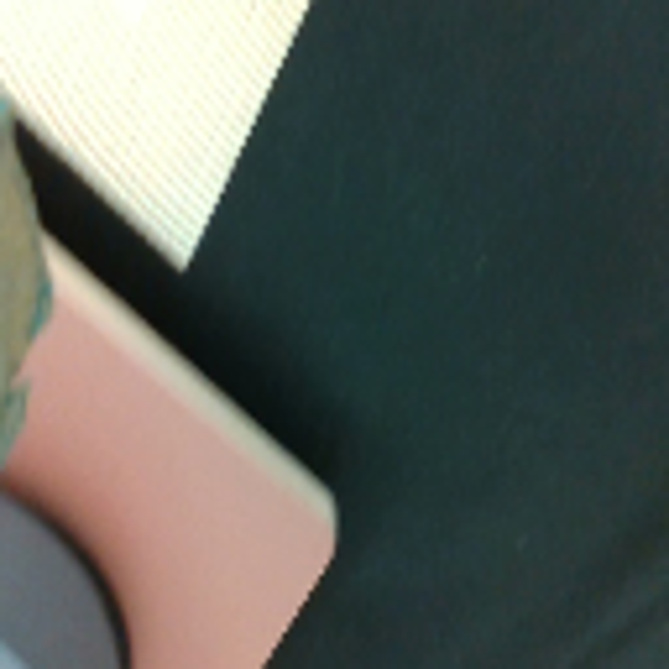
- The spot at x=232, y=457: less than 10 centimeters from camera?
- No
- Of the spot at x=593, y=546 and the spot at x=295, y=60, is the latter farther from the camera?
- No
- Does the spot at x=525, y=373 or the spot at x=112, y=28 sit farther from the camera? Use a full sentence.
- Between the spot at x=525, y=373 and the spot at x=112, y=28, the one lying at greater depth is the spot at x=525, y=373.
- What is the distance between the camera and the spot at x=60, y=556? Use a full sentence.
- From the viewpoint of this photo, the spot at x=60, y=556 is 22.0 centimeters away.
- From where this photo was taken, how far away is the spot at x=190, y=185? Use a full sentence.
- The camera sees the spot at x=190, y=185 at a depth of 21.4 centimeters.
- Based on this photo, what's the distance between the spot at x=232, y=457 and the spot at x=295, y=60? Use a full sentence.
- The spot at x=232, y=457 and the spot at x=295, y=60 sit about 9.8 centimeters from each other.
